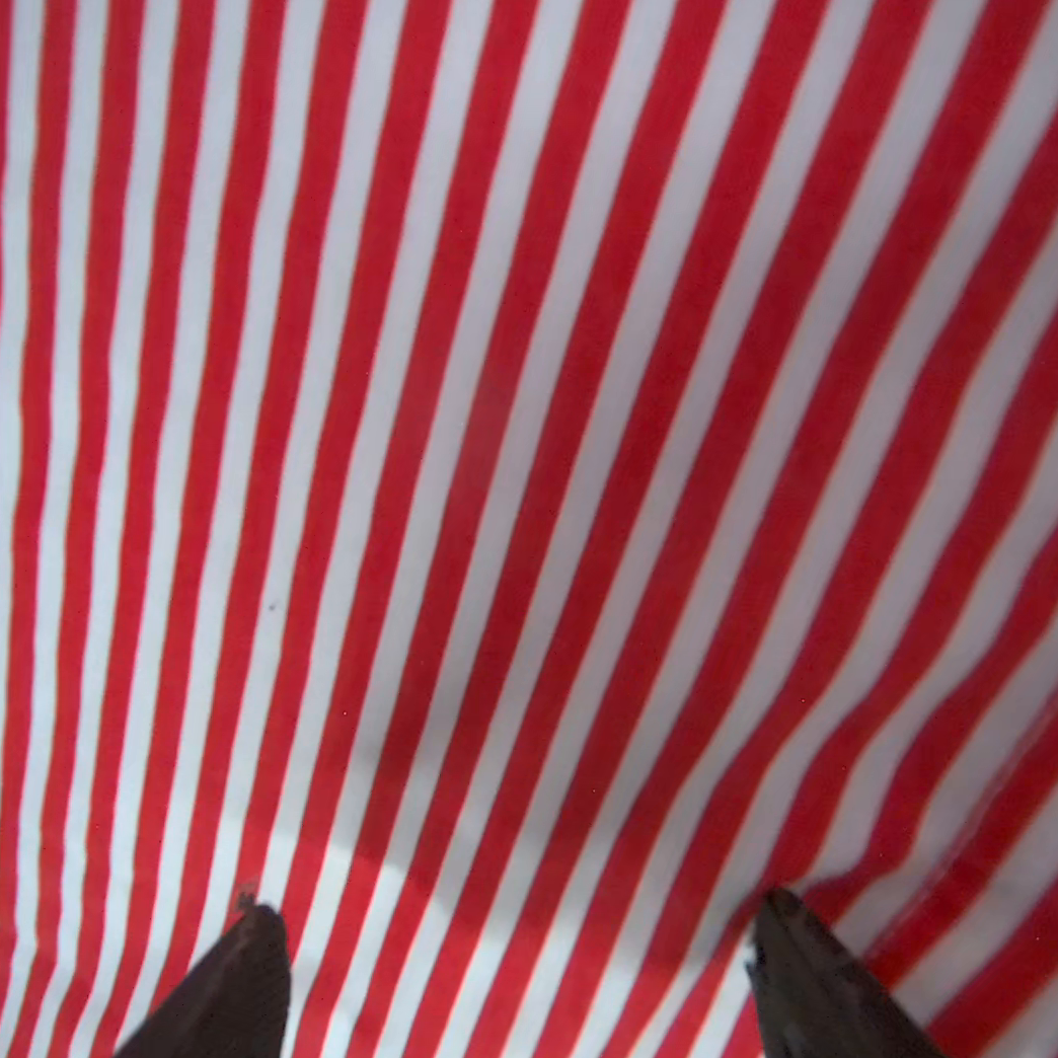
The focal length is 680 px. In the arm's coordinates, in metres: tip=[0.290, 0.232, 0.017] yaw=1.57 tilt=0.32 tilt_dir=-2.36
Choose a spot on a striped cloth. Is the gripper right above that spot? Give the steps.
Striped cloth: at (522, 459)
Going straight down, the gripper lands at: (549, 883)
Offset right in the picture ≈ -0.004 m
Offset up in the picture ≈ 0.062 m
Picture right, in the arm's axes = (cos(yaw), sin(yaw)) = (cos(1.57), sin(1.57)) = (0.001, 1.000)
Picture up, in the arm's axes = (-sin(yaw), cos(yaw)) = (-1.000, 0.001)
Move = offset right × picture right + offset up × picture up = -0.004 × (0.001, 1.000) + 0.062 × (-1.000, 0.001) = (-0.062, -0.004) m
New position = tip + move = (0.290, 0.232) + (-0.062, -0.004) = (0.228, 0.228) m
Distance to move = √((-0.062)² + (-0.004)²) = 0.062 m
Lined up (within 0.02 m)? 0.062 ≥ 0.02, so no
